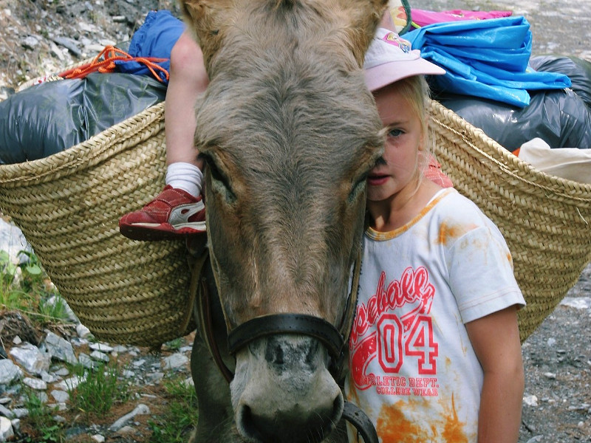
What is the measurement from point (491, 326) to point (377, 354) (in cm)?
45

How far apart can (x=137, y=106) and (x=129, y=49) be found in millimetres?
879

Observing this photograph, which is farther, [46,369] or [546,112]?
[46,369]

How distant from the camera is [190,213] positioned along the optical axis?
9.15 feet

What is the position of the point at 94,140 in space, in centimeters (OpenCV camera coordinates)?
(-84, -34, 285)

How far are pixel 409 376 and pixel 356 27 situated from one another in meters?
1.29

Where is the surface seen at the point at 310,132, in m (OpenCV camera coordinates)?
(0.05, -0.28, 2.15)

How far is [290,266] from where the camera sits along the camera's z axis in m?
2.04

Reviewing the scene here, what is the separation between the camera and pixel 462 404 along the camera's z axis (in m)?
2.38

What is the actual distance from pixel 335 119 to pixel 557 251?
1.44 m

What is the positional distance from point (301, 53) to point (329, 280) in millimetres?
772

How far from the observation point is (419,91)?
2.56 meters

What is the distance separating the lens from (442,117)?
9.34 ft

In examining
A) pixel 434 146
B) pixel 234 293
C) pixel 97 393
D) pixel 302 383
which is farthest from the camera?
pixel 97 393

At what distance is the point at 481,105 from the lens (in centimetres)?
319

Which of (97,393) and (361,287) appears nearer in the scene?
(361,287)

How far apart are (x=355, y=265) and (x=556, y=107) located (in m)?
1.50

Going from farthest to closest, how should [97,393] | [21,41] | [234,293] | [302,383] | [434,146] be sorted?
[21,41] > [97,393] > [434,146] > [234,293] > [302,383]

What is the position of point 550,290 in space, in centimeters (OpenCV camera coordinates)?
(122, 33, 325)

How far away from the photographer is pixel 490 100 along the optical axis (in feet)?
10.7

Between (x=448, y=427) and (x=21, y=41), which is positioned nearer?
(x=448, y=427)

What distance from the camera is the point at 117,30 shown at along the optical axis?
27.7 feet

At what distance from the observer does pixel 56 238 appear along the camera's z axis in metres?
3.09
